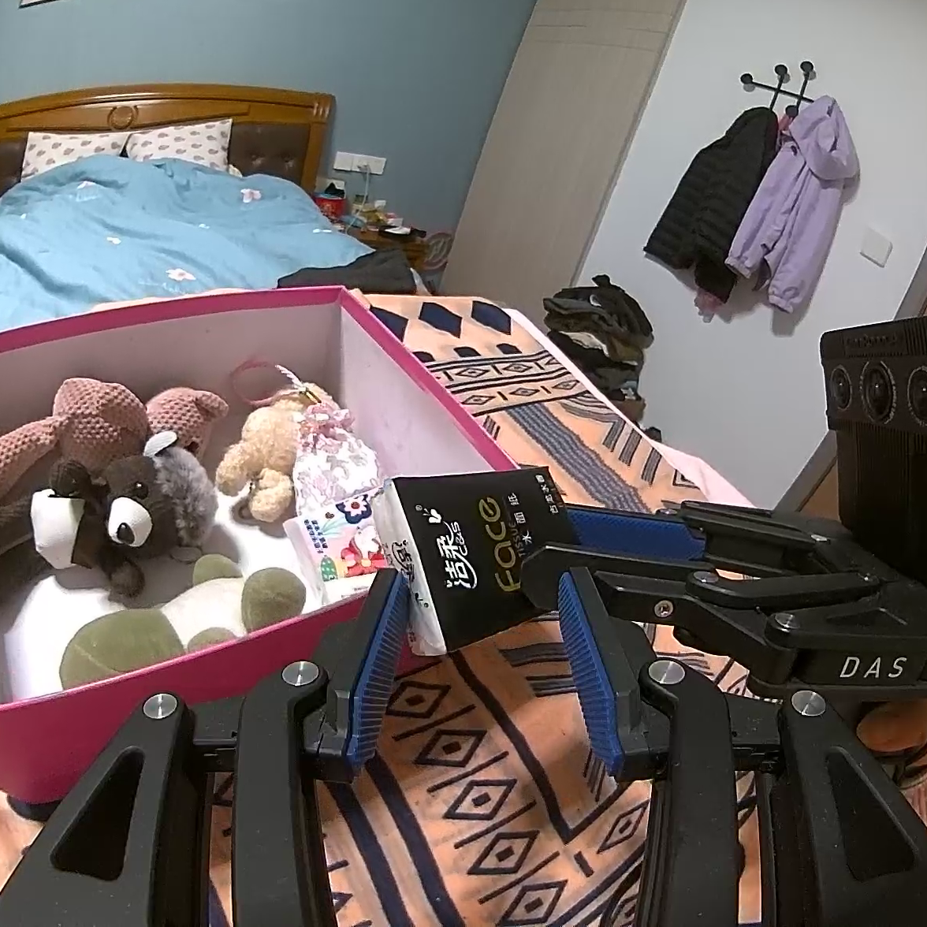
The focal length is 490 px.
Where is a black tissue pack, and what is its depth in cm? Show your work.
Location: (476, 557)
Opposite edges: (459, 473), (504, 629)
Size in the image = sqrt((504 - 459)^2 + (629 - 473)^2) = 162 px
True size ≈ 4.5 cm
Depth = focal length * true size / size in the image = 490 * 4.5 / 162 = 13.6 cm
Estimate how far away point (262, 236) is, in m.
1.065
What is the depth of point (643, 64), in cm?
137.0
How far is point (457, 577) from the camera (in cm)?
12.2
